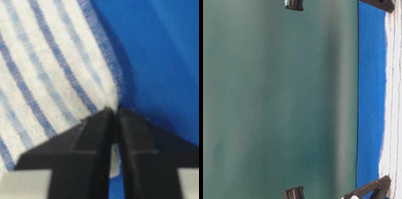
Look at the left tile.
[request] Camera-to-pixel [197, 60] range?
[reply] 16.6 cm
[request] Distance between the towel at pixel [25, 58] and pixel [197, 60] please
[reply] 9.6 cm
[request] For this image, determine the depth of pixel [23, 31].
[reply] 17.3 cm
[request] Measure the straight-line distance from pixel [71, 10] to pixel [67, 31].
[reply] 1.2 cm
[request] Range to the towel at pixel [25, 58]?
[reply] 17.1 cm
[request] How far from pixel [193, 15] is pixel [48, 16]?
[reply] 8.2 cm
